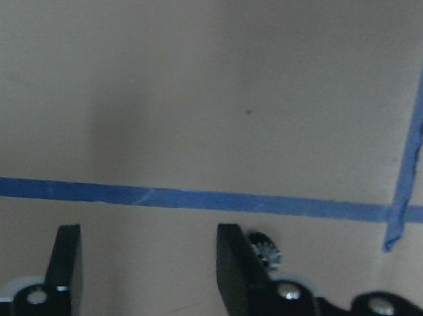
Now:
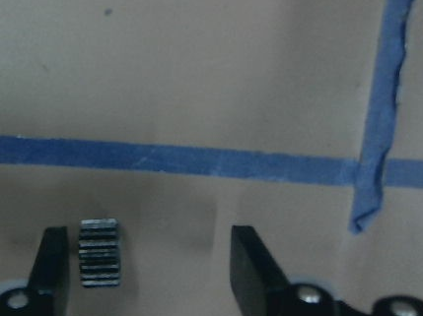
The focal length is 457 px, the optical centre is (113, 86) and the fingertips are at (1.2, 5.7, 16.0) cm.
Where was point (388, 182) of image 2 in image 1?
[408, 220]
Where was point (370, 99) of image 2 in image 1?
[400, 169]
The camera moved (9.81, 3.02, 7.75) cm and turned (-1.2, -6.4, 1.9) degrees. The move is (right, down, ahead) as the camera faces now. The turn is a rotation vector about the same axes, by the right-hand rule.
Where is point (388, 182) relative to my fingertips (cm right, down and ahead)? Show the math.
In image 1: (408, 220)
Lens distortion: small
With the camera's turn undone = (408, 220) rotated by (1.2, 6.4, -1.9) degrees = (489, 209)
Shift in x = 489 − 388 = 101 px
Pixels from centre = 489 − 113 = 376 px
Depth = (focal length × move right − pixels from centre × move ahead) / shift = (457 × 9.81 − 376 × 7.75) / 101 = (4483.17 − 2914) / 101 = 1569.17 / 101 = 15.5 cm
Right of the camera = (x − centre x) × depth / focal length = (388 − 113) × 15.5 / 457 = 9.3 cm
Down from the camera = (y − centre y) × depth / focal length = (182 − 86) × 15.5 / 457 = 3.3 cm
From the fingertips = (right, down, depth) − fingertips = (9.3, 3.3, 15.5) − (1.2, 5.7, 16.0) = (8.1, -2.4, -0.5) cm
Between the fingers? no
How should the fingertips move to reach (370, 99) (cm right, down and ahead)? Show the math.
In image 1: (400, 169)
Lens distortion: small
With the camera's turn undone = (400, 169) rotated by (1.2, 6.4, -1.9) degrees = (478, 154)
Shift in x = 478 − 370 = 108 px
Pixels from centre = 478 − 113 = 365 px
Depth = (focal length × move right − pixels from centre × move ahead) / shift = (457 × 9.81 − 365 × 7.75) / 108 = (4483.17 − 2828.75) / 108 = 1654.42 / 108 = 15.3 cm
Right of the camera = (x − centre x) × depth / focal length = (370 − 113) × 15.3 / 457 = 8.6 cm
Down from the camera = (y − centre y) × depth / focal length = (99 − 86) × 15.3 / 457 = 0.4 cm
From the fingertips = (right, down, depth) − fingertips = (8.6, 0.4, 15.3) − (1.2, 5.7, 16.0) = (7.4, -5.3, -0.7) cm
Between the fingers? no
